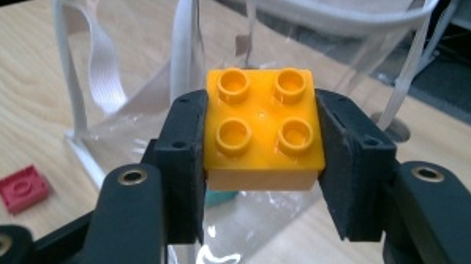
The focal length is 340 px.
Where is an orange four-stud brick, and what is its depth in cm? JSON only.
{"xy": [261, 127], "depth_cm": 9.7}
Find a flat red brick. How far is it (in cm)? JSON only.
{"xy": [22, 187], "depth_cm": 28.0}
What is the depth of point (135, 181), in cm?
6.6
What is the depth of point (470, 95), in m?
1.62
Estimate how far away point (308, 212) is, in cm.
30.0
